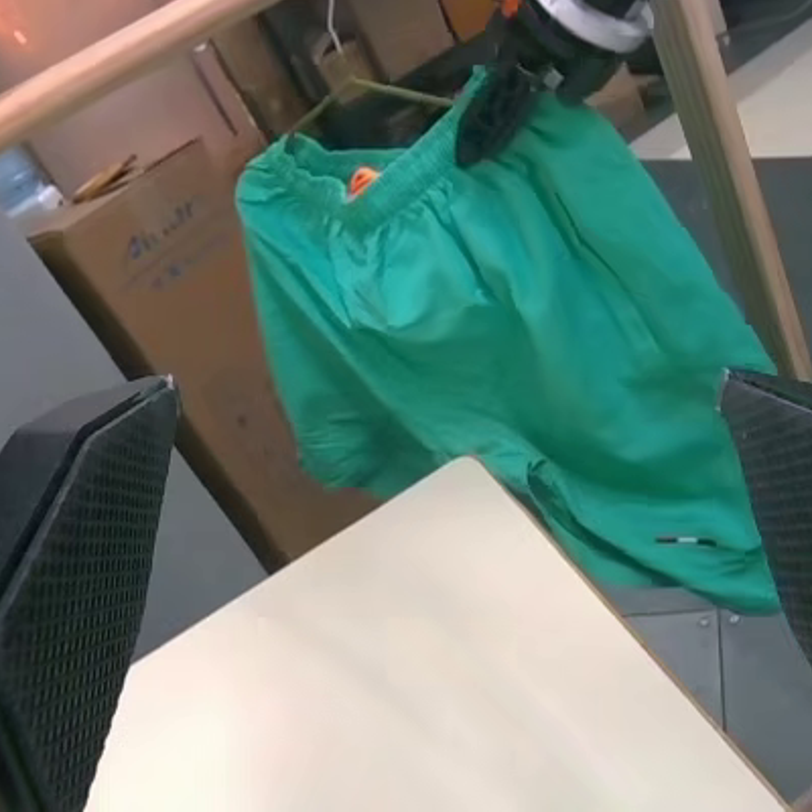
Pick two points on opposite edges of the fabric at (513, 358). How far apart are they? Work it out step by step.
Real span: about 33.6 cm
Opposite edges: (273, 365), (762, 352)
Span in the image = sqrt((762 - 273)^2 + (365 - 352)^2) = 489 px
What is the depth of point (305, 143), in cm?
56.8
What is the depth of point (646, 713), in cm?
32.5
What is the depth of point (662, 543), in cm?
51.9
